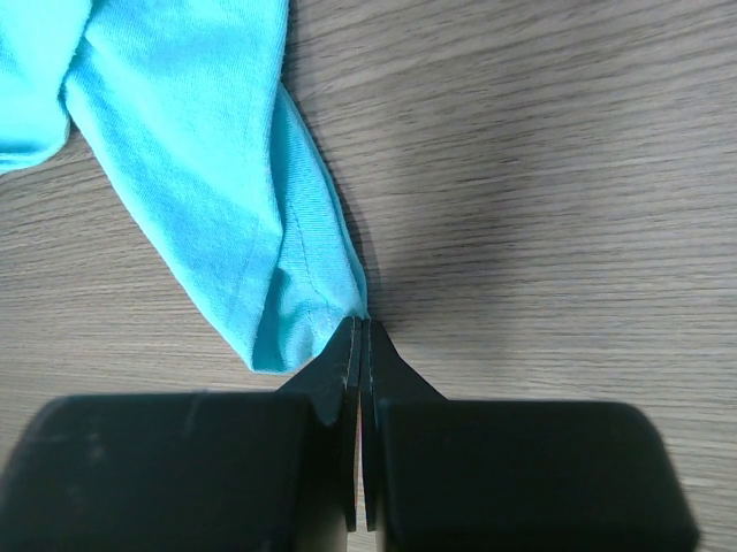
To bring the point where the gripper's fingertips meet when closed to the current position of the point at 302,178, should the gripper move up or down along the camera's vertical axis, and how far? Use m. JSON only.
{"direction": "up", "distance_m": 0.046}

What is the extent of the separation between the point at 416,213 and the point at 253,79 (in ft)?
0.19

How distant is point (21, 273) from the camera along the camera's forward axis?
0.697ft

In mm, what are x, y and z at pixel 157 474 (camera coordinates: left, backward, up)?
(15, -31, -14)

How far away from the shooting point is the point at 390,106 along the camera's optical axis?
0.12 meters

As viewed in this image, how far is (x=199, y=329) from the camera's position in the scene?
18.4cm

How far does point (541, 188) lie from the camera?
113 mm

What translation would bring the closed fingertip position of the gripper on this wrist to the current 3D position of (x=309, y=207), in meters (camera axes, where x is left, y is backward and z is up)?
(0.015, 0.016, 0.038)

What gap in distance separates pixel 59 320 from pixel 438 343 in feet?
0.62

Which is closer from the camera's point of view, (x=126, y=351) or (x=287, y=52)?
(x=287, y=52)

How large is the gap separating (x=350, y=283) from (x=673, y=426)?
10.2 centimetres

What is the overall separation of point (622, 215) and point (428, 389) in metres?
0.07

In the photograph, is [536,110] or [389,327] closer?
[536,110]

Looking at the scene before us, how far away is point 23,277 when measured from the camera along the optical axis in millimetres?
213

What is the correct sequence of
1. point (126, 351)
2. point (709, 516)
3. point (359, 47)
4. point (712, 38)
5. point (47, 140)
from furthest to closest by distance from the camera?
1. point (126, 351)
2. point (47, 140)
3. point (709, 516)
4. point (359, 47)
5. point (712, 38)

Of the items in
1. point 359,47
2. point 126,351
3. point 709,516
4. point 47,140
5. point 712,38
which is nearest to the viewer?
point 712,38

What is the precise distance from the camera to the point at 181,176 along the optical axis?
0.466 ft

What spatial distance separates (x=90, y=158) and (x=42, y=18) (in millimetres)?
46

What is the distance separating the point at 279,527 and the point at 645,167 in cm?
10.8

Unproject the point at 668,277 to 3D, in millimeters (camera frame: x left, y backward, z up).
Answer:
(-74, -111, -1)

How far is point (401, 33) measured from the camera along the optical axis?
0.11 metres

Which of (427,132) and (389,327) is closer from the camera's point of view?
(427,132)

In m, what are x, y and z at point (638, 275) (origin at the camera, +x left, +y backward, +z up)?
(-0.068, -0.113, 0.000)

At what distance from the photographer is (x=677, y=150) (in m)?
0.10

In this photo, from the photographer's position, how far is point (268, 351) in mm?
160

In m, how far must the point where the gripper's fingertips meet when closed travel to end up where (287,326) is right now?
0.03

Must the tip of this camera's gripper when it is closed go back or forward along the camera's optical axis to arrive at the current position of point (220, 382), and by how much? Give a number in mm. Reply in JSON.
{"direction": "forward", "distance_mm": 45}
